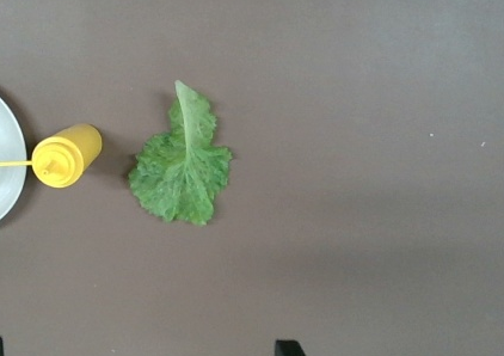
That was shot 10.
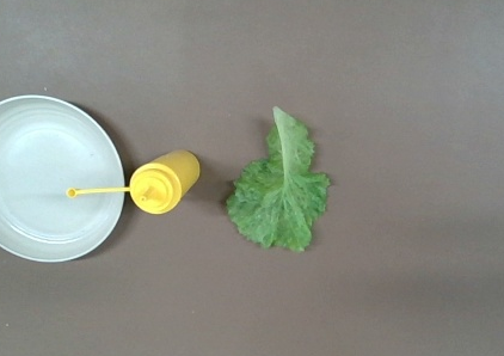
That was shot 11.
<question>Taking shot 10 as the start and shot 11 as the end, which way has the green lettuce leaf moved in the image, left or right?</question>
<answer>right</answer>
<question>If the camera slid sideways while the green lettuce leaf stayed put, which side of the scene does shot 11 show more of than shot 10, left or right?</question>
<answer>left</answer>
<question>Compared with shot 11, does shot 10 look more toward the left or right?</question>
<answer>right</answer>
